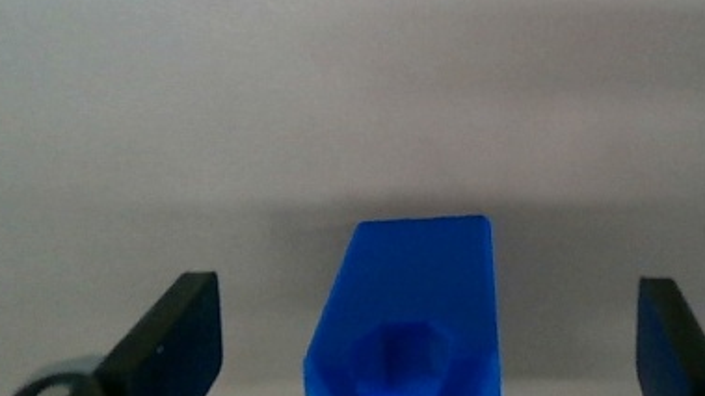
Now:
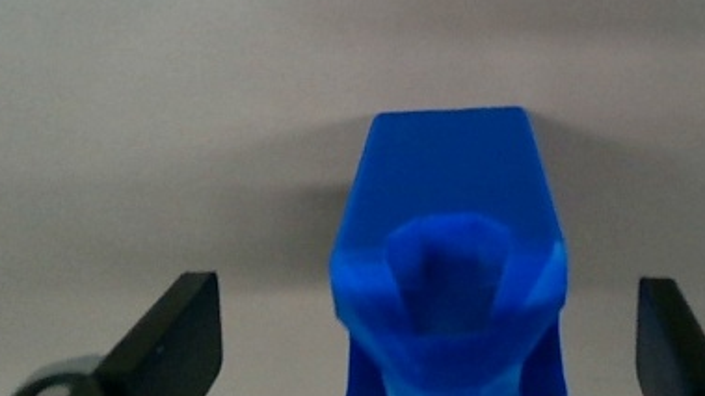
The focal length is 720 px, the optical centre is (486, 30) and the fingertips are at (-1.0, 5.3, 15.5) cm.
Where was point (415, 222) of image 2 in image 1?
[378, 326]
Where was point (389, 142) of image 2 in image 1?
[366, 250]
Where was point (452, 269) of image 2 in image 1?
[410, 361]
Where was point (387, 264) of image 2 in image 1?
[350, 365]
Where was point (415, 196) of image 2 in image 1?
[380, 304]
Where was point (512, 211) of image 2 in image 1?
[460, 320]
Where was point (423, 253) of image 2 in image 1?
[384, 349]
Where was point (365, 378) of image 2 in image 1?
out of view
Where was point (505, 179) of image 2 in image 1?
[458, 288]
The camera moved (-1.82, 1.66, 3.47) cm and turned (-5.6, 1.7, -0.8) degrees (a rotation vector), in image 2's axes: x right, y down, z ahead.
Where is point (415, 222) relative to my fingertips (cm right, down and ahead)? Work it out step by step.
Match in image 1: (378, 326)
Lens distortion: small
Corrected for the turn = (378, 326) rotated by (5.6, -1.7, 0.8) degrees = (357, 246)
Shift in x = 357 − 415 = -58 px
Pixels from centre = 357 − 486 = -129 px
Depth = (focal length × move right − pixels from centre × move ahead) / shift = (720 × (-1.82) − (-129) × 3.47) / (-58) = (-1310.4 − (-447.63)) / (-58) = -862.77 / (-58) = 14.9 cm
Right of the camera = (x − centre x) × depth / focal length = (415 − 486) × 14.9 / 720 = -1.5 cm
Down from the camera = (y − centre y) × depth / focal length = (222 − 30) × 14.9 / 720 = 4.0 cm
Offset = (right, down, depth) − fingertips = (-1.5, 4.0, 14.9) − (-1.0, 5.3, 15.5) = (-0.5, -1.3, -0.6) cm
Would the fingertips close on that exact spot? maybe
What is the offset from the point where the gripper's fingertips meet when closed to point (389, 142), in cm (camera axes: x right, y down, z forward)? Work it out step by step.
Match in image 1: (366, 250)
Lens distortion: small
Corrected for the turn = (366, 250) rotated by (5.6, -1.7, 0.8) degrees = (345, 174)
Shift in x = 345 − 389 = -44 px
Pixels from centre = 345 − 486 = -141 px
Depth = (focal length × move right − pixels from centre × move ahead) / shift = (720 × (-1.82) − (-141) × 3.47) / (-44) = (-1310.4 − (-489.27)) / (-44) = -821.13 / (-44) = 18.7 cm
Right of the camera = (x − centre x) × depth / focal length = (389 − 486) × 18.7 / 720 = -2.5 cm
Down from the camera = (y − centre y) × depth / focal length = (142 − 30) × 18.7 / 720 = 2.9 cm
Offset = (right, down, depth) − fingertips = (-2.5, 2.9, 18.7) − (-1.0, 5.3, 15.5) = (-1.5, -2.4, 3.2) cm
Would the fingertips close on that exact spot? no
